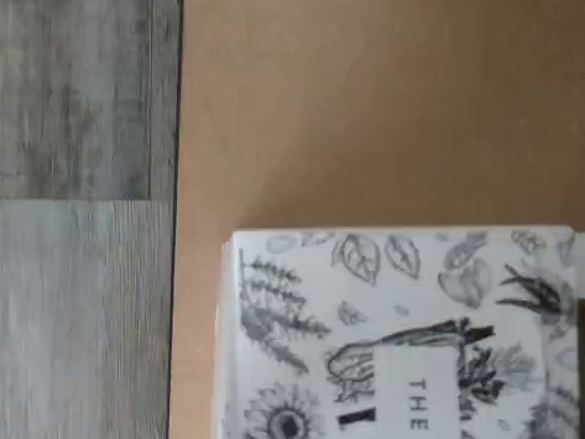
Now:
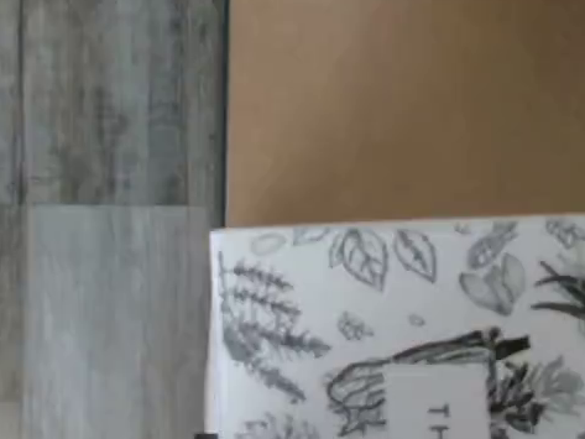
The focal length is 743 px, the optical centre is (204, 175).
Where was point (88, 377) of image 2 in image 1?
[52, 366]
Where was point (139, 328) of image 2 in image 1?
[101, 319]
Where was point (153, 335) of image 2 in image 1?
[116, 326]
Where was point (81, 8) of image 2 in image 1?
[49, 9]
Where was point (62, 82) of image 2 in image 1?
[30, 80]
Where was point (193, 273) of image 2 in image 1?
[155, 266]
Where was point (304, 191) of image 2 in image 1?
[253, 185]
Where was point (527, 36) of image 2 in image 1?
[470, 37]
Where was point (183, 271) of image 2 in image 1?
[145, 264]
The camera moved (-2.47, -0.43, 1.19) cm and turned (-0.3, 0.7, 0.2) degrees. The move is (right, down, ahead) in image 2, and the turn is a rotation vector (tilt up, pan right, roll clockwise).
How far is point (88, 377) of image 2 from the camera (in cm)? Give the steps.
In image 1: (52, 366)
Lens distortion: small
Corrected for the turn = (52, 366) rotated by (0.3, -0.7, -0.2) degrees = (43, 363)
Parallax in x = 43 − 88 = -45 px
Pixels from centre = 43 − 204 = -161 px
Depth = (focal length × move right − pixels from centre × move ahead) / parallax = (743 × (-2.47) − (-161) × 1.19) / (-45) = (-1835.21 − (-191.59)) / (-45) = -1643.62 / (-45) = 36.5 cm
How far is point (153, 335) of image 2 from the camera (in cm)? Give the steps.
In image 1: (116, 326)
Lens distortion: small
Corrected for the turn = (116, 326) rotated by (0.3, -0.7, -0.2) degrees = (107, 323)
Parallax in x = 107 − 153 = -46 px
Pixels from centre = 107 − 204 = -97 px
Depth = (focal length × move right − pixels from centre × move ahead) / parallax = (743 × (-2.47) − (-97) × 1.19) / (-46) = (-1835.21 − (-115.43)) / (-46) = -1719.78 / (-46) = 37.4 cm
